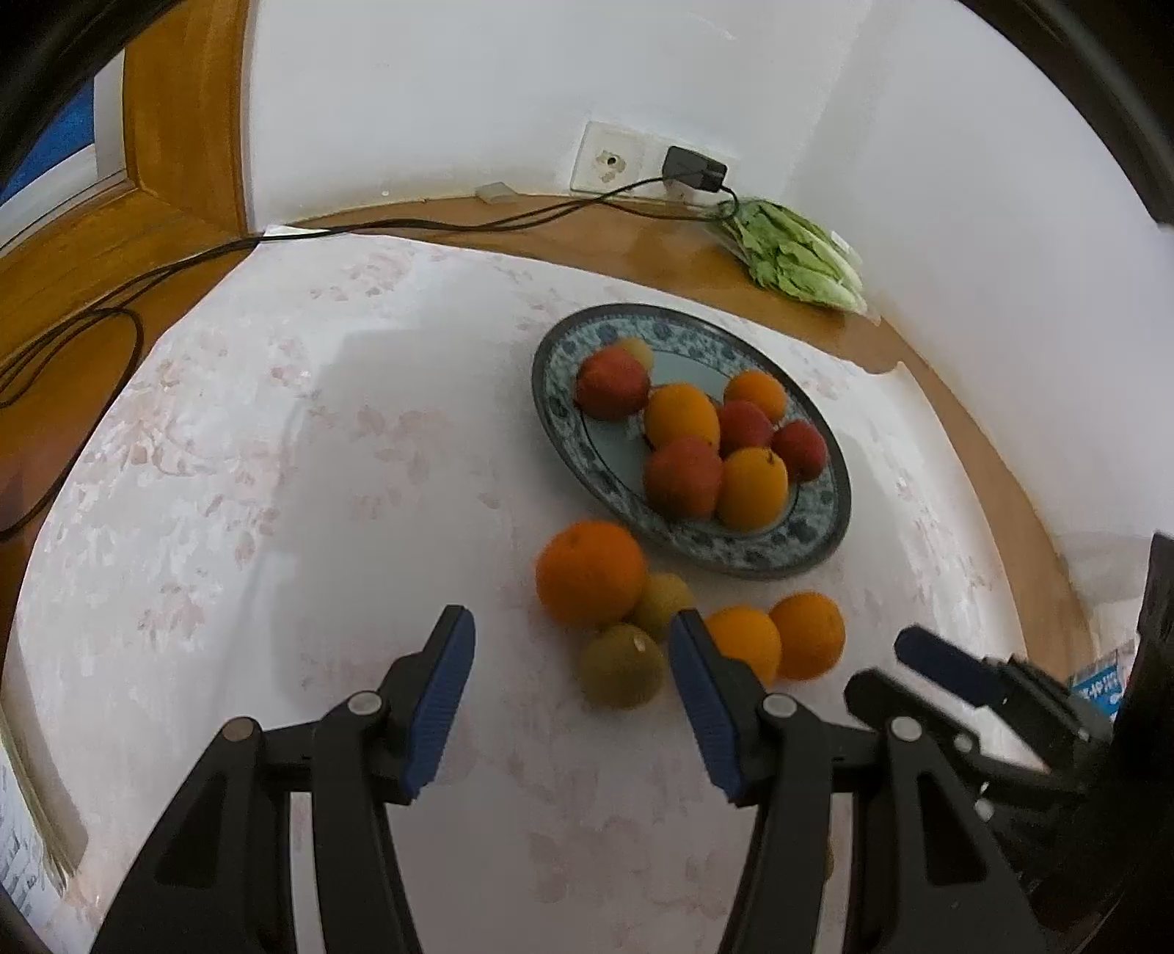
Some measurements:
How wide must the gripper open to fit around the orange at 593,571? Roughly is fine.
The breadth of the orange at 593,571 is about 35 millimetres.

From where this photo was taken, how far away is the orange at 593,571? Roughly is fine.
The range from the camera to the orange at 593,571 is 133 millimetres.

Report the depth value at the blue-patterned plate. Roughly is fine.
From the viewpoint of this photo, the blue-patterned plate is 191 millimetres away.

